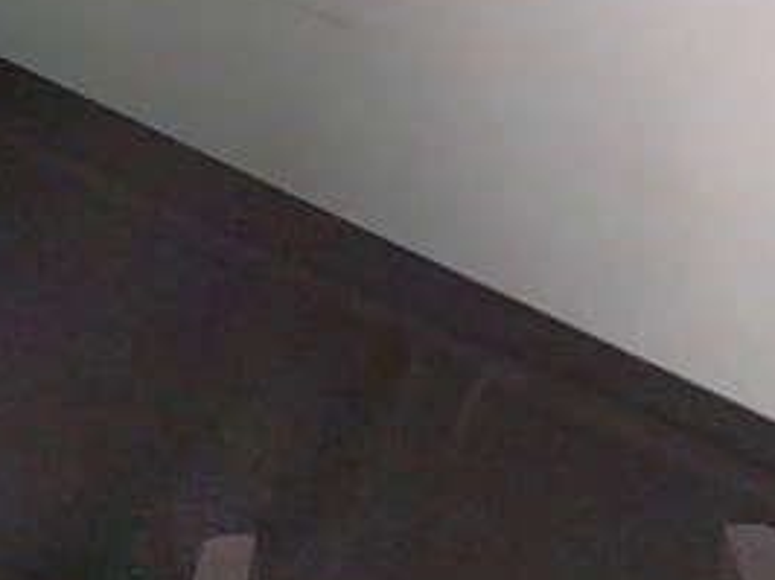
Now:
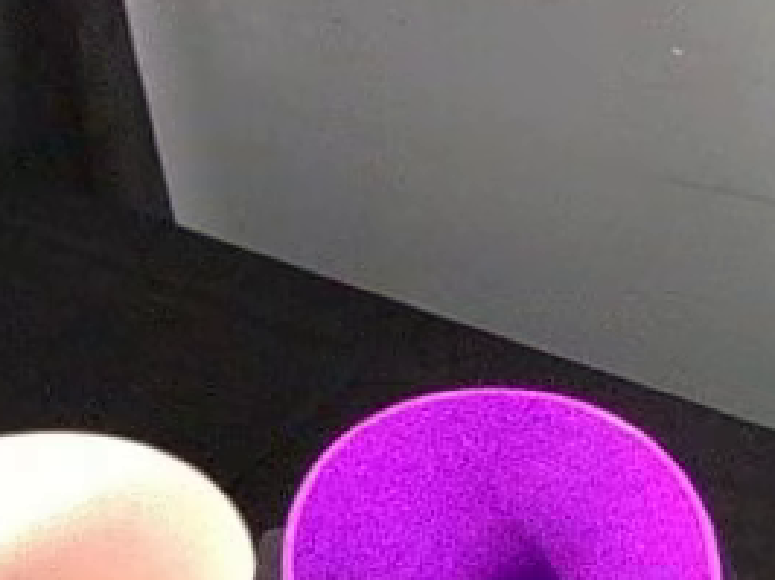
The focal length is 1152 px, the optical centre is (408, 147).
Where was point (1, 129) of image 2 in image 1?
out of view
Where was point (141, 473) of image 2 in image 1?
out of view
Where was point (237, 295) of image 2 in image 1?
out of view
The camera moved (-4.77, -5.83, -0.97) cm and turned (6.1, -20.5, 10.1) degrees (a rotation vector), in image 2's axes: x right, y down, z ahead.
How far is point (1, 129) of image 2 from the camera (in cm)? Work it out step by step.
Same point in image 1: out of view, so can't triangulate
Depth ~ 98.2 cm
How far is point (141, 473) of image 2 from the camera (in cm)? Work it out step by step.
Same point in image 1: out of view, so can't triangulate
Depth ~ 32.3 cm
